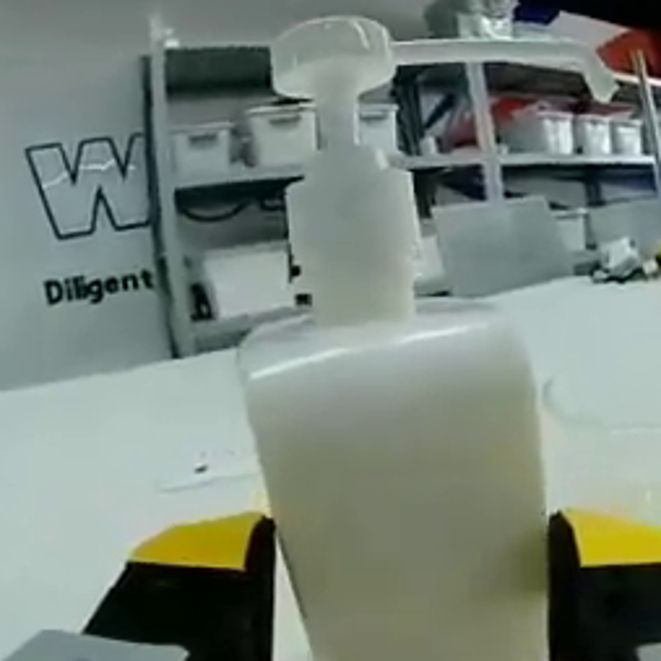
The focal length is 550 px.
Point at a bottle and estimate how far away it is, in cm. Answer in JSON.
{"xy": [389, 404], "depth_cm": 10.2}
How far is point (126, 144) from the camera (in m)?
2.30
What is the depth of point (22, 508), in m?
0.28
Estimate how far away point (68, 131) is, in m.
2.14
